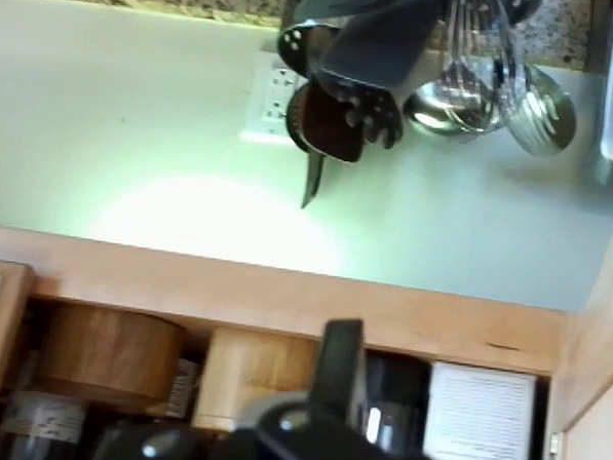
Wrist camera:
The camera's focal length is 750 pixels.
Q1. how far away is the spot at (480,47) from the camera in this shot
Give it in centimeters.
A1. Estimated at 70.5cm.

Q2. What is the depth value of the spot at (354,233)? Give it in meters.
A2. I'd say 0.832m.

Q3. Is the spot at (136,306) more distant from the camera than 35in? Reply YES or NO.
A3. NO

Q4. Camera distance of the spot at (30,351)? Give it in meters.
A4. The spot at (30,351) sits about 0.551m away.

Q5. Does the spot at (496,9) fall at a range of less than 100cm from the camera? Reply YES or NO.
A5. YES

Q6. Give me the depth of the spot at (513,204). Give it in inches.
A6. Its depth is about 32.1in.

